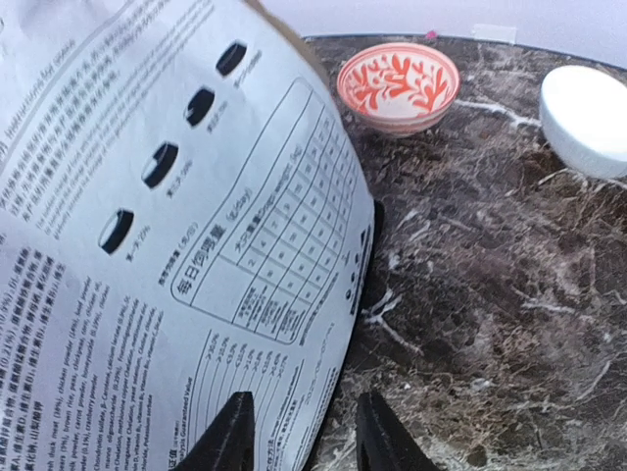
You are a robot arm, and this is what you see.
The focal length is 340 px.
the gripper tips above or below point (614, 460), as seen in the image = above
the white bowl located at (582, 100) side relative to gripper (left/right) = right
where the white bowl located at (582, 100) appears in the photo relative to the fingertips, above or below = above
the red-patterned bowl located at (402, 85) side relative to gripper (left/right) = right
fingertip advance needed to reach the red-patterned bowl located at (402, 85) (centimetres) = 29.6
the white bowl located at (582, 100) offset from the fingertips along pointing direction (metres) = 0.203
